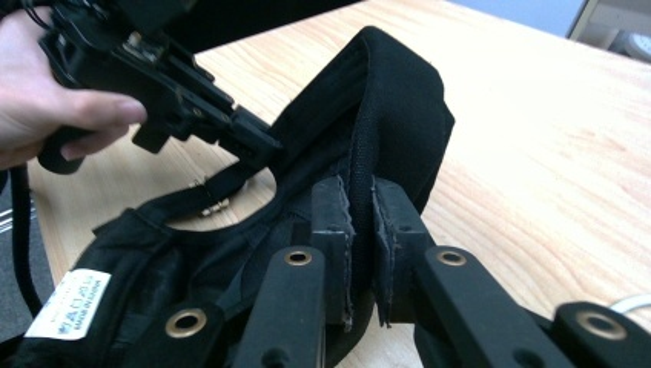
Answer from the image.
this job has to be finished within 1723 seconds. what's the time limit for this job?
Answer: 1723 seconds
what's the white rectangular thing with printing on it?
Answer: a sewn-in label
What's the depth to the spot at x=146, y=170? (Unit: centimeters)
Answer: 28.1 cm.
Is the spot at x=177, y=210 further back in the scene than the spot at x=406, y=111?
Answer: Yes.
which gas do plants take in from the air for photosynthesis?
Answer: carbon dioxide
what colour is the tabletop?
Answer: it's a light tan wood colour.
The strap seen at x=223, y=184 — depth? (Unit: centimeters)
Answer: 25.5 cm.
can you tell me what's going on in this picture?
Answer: a gripper is pinching a piece of dark headwear over a table while a hand holds another gripper on the left.
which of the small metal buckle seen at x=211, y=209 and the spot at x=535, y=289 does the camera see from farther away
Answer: The small metal buckle seen at x=211, y=209.
